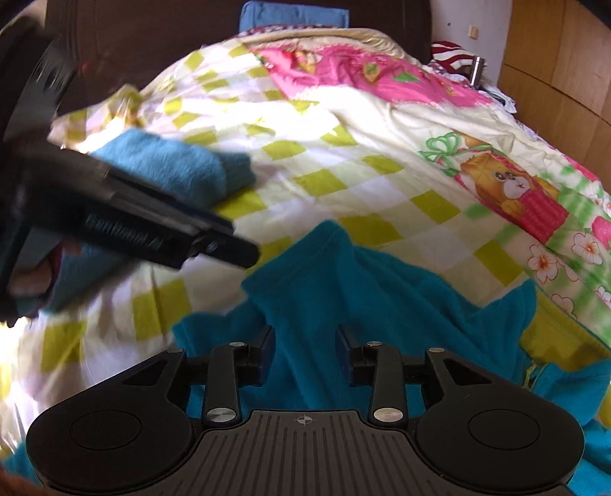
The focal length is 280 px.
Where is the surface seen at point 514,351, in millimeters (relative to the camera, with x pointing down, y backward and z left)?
(69, -172, -161)

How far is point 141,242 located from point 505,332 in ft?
0.789

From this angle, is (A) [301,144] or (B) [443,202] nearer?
(B) [443,202]

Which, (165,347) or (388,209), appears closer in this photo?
(165,347)

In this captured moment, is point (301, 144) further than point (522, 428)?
Yes

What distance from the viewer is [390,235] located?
0.956 ft

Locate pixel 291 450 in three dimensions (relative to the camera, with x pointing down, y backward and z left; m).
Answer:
(0.035, -0.045, 0.003)

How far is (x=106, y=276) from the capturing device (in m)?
0.243

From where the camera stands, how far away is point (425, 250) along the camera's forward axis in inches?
10.91

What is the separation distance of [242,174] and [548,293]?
1.273 ft

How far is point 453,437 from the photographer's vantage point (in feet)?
0.147

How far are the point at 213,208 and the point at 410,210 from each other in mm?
231

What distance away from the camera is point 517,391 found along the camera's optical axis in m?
0.054

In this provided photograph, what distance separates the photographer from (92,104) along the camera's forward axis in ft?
1.965

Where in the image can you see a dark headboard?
[133, 45]

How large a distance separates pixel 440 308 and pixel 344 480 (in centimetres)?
20.3

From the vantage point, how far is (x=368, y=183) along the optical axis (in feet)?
1.170

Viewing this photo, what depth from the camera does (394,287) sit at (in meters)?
0.222
